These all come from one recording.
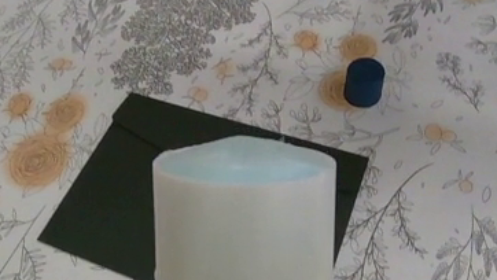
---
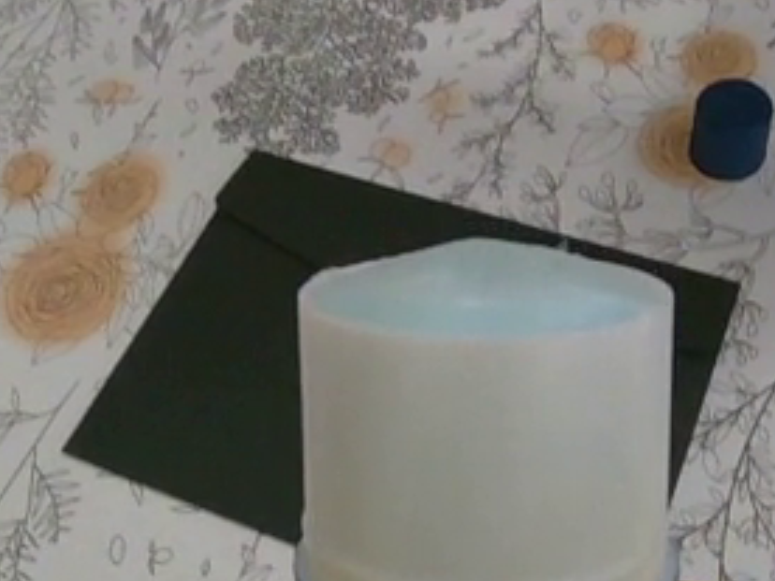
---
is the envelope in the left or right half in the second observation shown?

Left

